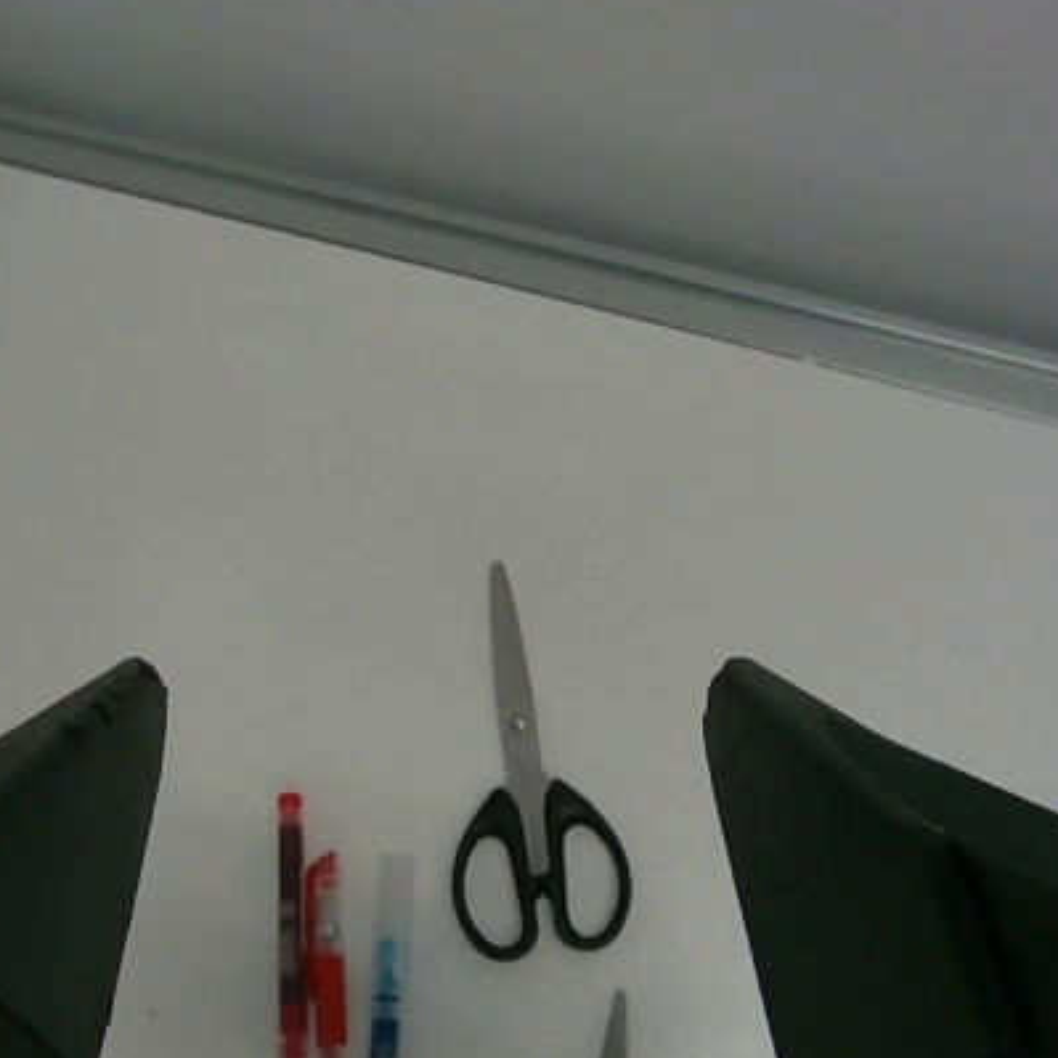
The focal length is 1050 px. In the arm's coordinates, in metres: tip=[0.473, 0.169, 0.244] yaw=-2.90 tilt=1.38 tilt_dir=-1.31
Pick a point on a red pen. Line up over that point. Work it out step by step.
Red pen: at (324, 966)
Going straight down, the gripper lands at: (529, 956)
Error right in the picture ~ -0.071 m
Error up in the picture ~ -0.001 m
Picture right, in the arm's axes = (cos(yaw), sin(yaw)) = (cos(-2.90), sin(-2.90)) = (-0.971, -0.239)
Picture up, in the arm's axes = (-sin(yaw), cos(yaw)) = (0.239, -0.971)
Move = error right * picture right + error up * picture up = -0.071 * (-0.971, -0.239) + (-0.001) * (0.239, -0.971) = (0.069, 0.018) m
Target = tip + move = (0.473, 0.169) + (0.069, 0.018) = (0.542, 0.187) m
Distance to move = sqrt(0.069**2 + 0.018**2) = 0.071 m
Lined up before moving (within 0.02 m)? 0.071 >= 0.02, so no
